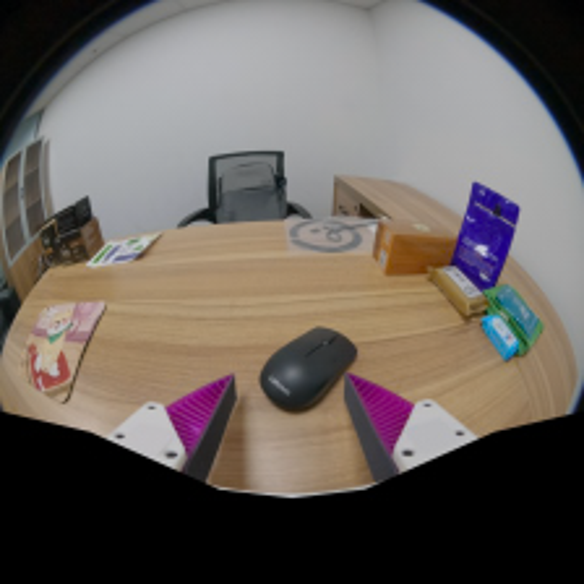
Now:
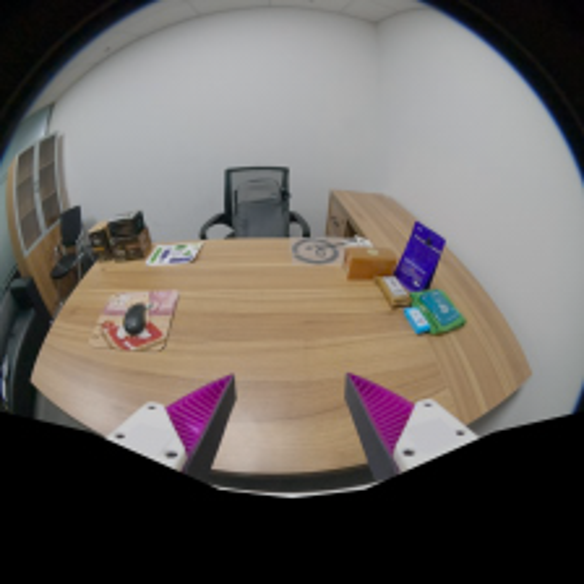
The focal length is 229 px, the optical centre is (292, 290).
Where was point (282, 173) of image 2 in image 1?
[277, 157]
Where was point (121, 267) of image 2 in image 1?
[65, 271]
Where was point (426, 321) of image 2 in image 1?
[514, 337]
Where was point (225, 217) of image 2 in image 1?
[209, 212]
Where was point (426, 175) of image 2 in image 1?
[446, 154]
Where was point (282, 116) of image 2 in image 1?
[275, 99]
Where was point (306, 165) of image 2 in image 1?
[304, 153]
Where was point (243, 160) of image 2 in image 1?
[232, 150]
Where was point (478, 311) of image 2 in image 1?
[541, 312]
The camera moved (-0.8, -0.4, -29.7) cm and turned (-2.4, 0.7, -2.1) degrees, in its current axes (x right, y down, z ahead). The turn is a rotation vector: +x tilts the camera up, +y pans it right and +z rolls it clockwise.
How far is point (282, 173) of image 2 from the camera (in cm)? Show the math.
Match in image 1: (277, 157)
Lens distortion: too large to triangulate
Estimated depth ≈ 135.8 cm
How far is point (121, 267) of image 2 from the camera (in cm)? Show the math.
Match in image 1: (65, 271)
Lens distortion: too large to triangulate
Estimated depth ≈ 66.6 cm
